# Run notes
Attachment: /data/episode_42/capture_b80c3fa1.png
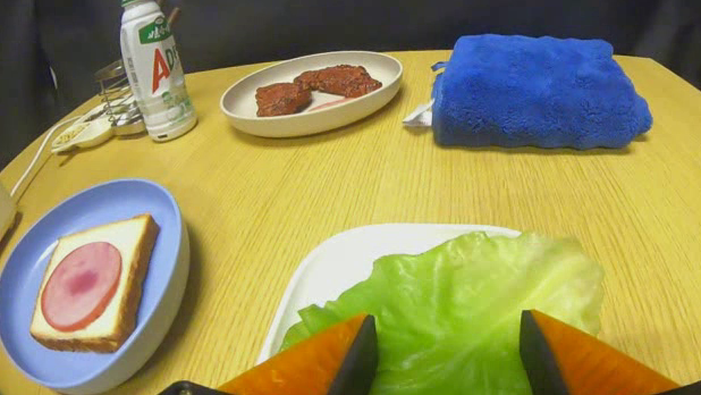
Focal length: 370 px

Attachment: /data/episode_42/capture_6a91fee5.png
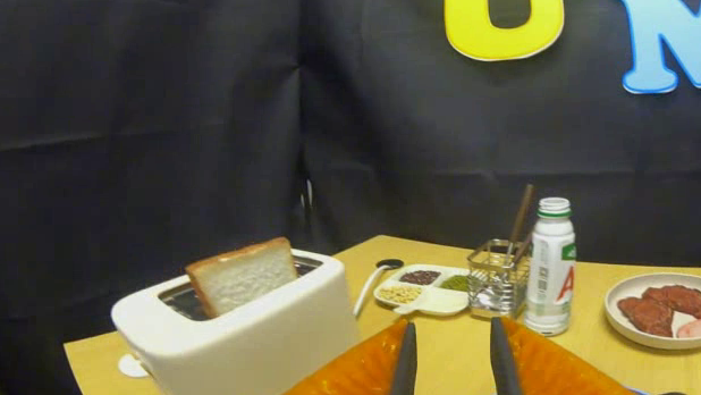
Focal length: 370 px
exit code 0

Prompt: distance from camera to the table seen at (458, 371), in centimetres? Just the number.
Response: 39.5

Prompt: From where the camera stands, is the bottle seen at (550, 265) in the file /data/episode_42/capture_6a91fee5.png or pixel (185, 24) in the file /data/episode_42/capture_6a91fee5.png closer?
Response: bottle seen at (550, 265) in the file /data/episode_42/capture_6a91fee5.png

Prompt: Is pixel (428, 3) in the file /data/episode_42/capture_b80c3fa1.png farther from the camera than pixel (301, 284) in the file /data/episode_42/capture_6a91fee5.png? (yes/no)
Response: yes

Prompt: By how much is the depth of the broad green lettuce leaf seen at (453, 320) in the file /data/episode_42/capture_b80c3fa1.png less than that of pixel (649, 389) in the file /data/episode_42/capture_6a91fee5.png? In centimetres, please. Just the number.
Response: 10.3

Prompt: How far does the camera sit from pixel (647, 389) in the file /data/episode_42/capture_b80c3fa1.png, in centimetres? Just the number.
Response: 6.4

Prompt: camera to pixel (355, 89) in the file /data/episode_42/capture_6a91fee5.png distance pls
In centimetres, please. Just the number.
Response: 99.4

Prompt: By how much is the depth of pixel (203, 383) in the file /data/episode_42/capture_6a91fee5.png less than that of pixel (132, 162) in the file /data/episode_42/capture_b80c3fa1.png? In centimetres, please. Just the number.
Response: 18.8

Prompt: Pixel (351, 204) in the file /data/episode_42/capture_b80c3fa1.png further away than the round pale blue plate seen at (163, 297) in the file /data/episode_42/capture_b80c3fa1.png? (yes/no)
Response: yes

